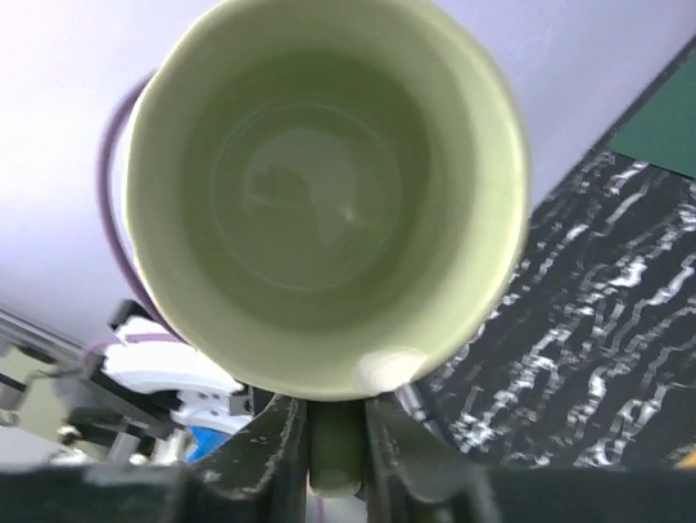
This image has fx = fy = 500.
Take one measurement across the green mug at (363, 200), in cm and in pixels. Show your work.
True span ≈ 8.2 cm
Endpoints: (123, 200), (528, 200)
Span in pixels = 528 - 123 = 405 px
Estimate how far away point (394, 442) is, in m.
0.091
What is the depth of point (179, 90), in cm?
10.2
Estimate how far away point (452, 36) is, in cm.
9.9
